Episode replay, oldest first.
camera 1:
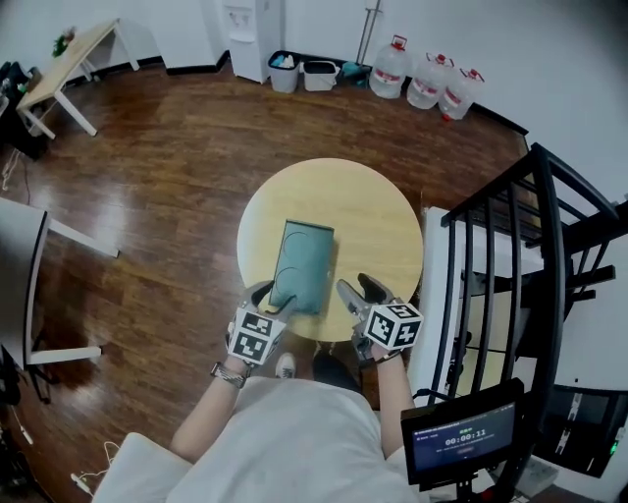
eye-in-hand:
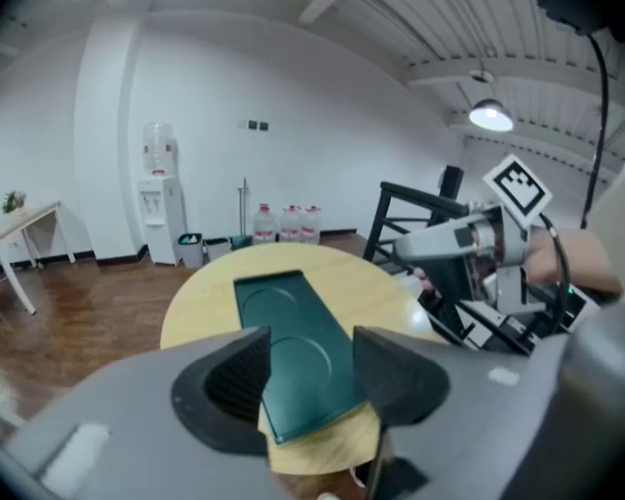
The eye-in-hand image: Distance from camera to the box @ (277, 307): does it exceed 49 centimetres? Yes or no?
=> No.
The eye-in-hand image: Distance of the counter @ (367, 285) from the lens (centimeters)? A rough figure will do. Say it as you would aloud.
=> Forty-five centimetres.
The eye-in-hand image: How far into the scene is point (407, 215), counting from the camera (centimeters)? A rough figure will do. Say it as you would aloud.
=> Two hundred sixty-nine centimetres.
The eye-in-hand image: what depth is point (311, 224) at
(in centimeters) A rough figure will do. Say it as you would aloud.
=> Two hundred three centimetres.
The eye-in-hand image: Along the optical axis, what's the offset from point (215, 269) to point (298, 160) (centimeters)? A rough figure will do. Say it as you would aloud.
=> One hundred thirty-four centimetres.
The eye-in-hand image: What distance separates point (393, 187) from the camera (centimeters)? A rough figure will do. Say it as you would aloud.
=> Eighty-five centimetres.
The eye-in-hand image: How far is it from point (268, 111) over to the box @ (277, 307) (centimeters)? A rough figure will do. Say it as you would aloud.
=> One hundred eighty-seven centimetres.
